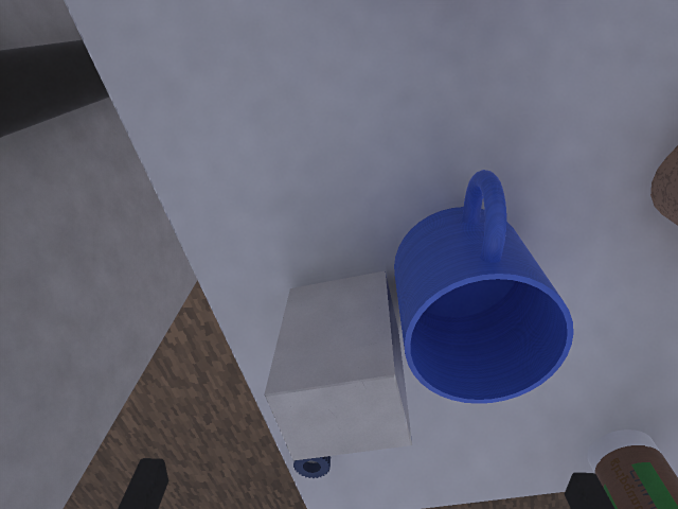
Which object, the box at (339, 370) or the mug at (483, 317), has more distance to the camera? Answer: The mug.
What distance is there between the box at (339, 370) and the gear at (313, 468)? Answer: 21.4 cm.
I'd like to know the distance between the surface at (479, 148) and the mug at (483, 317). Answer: 11.4 cm.
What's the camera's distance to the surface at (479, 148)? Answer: 26.5 cm.
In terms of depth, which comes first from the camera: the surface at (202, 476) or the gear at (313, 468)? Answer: The gear at (313, 468).
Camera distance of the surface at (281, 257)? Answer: 30.6 cm.
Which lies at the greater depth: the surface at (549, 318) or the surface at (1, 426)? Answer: The surface at (1, 426).
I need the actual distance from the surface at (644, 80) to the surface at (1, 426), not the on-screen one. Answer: 66.0 cm.
